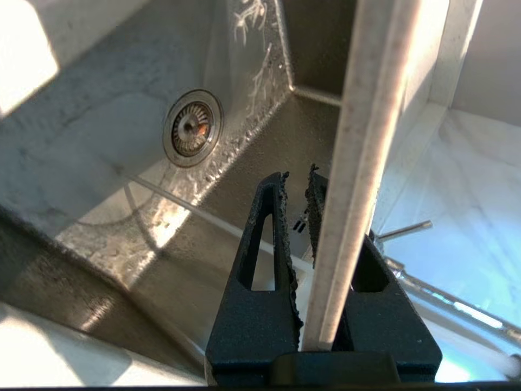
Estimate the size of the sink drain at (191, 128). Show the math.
Actual span: about 11.3 cm
Edge pixels: (181, 165), (203, 90)
Span in pixels = sqrt((203 - 181)^2 + (165 - 90)^2) = 78 px
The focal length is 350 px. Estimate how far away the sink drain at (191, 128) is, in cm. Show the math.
Distance from the camera = focal length * actual span / span in pixels = 350 * 11.3 / 78 = 50.7 cm
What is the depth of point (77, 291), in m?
0.420
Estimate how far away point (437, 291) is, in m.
0.483
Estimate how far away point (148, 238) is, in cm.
51.0
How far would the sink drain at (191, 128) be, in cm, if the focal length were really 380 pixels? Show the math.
Distance from the camera = focal length * actual span / span in pixels = 380 * 11.3 / 78 = 55.1 cm
